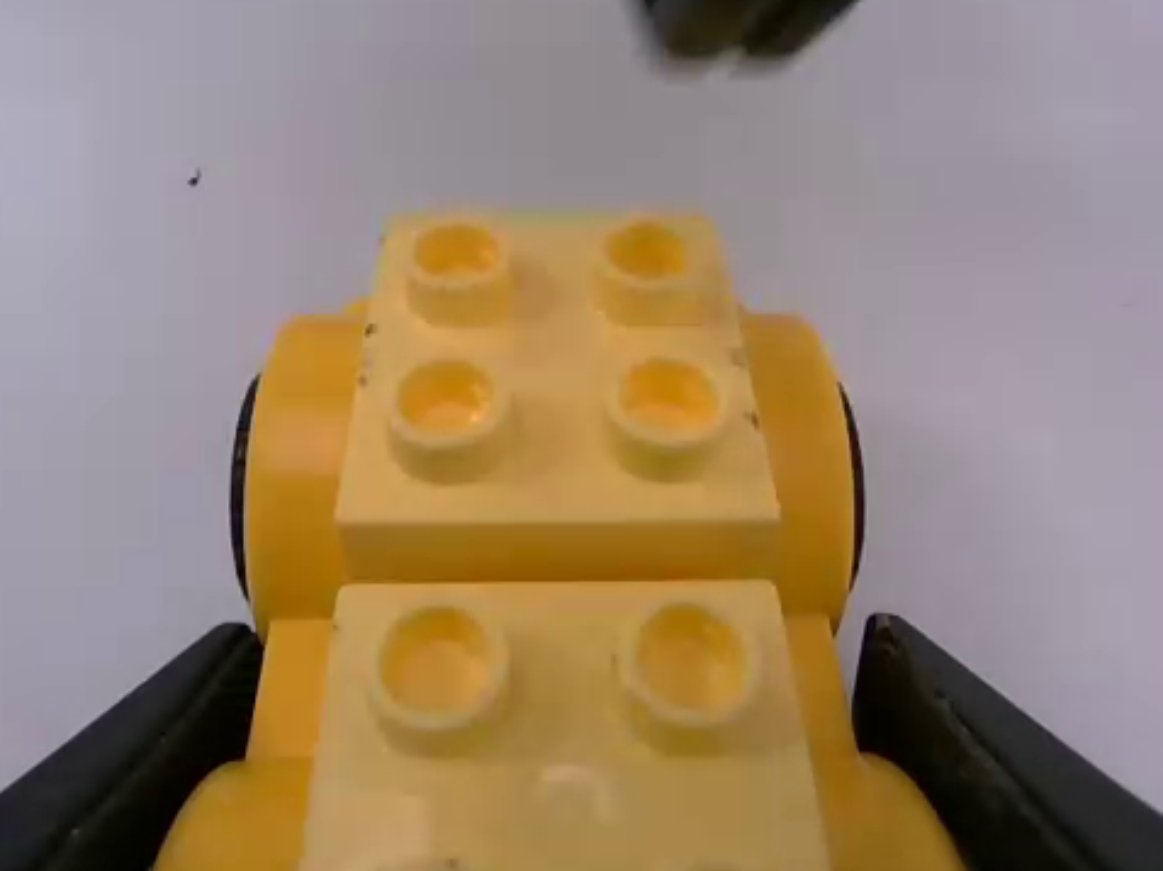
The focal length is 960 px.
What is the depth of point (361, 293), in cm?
14.1
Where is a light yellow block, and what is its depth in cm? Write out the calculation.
Position in the image: (529, 740)
Edge pixels: (319, 739), (804, 739)
Apparent size = 804 - 319 = 485 px
Physical size: about 3.1 cm
Depth = focal length * physical size / apparent size = 960 * 3.1 / 485 = 6.1 cm
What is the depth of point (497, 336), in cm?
7.6
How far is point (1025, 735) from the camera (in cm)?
6.7
